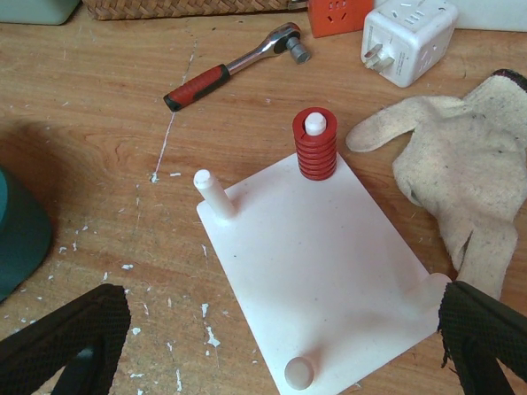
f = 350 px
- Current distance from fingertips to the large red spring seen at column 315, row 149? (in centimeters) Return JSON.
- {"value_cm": 14.6}
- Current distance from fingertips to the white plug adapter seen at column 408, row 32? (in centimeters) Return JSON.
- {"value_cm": 25.2}
